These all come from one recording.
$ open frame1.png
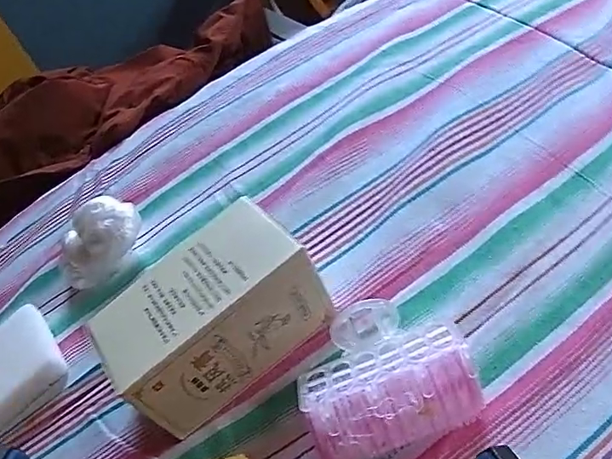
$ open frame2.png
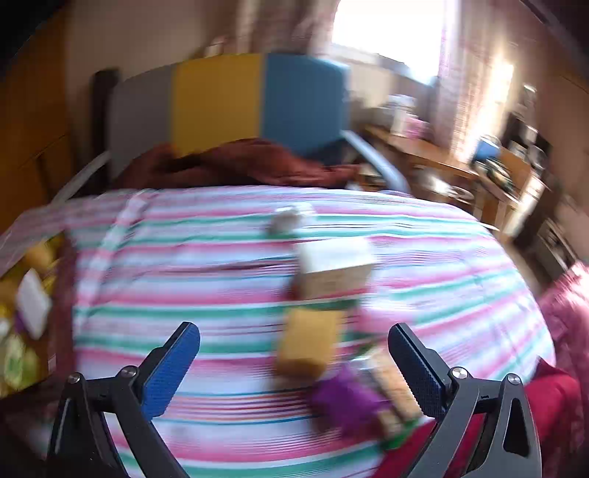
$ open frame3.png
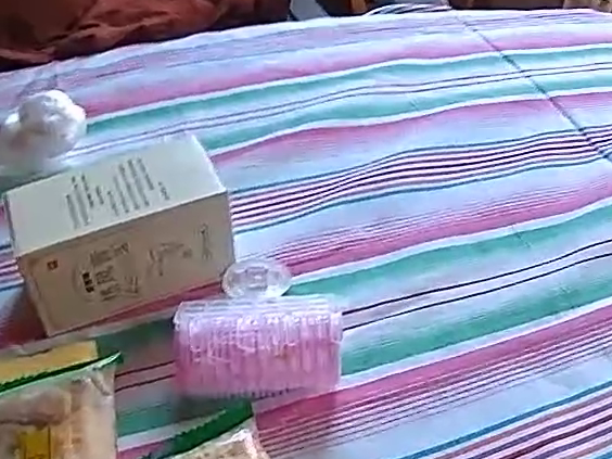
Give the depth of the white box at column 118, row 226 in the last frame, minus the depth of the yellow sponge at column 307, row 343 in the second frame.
73 millimetres
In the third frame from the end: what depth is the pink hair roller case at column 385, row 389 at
181 millimetres
